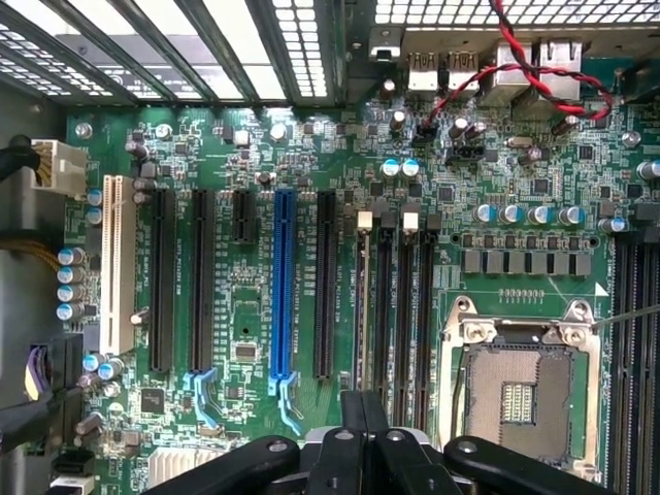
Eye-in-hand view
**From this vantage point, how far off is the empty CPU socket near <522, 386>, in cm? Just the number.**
19.6

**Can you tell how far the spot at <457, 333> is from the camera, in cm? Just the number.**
19.8

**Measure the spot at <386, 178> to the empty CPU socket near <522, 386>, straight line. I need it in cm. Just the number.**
12.1

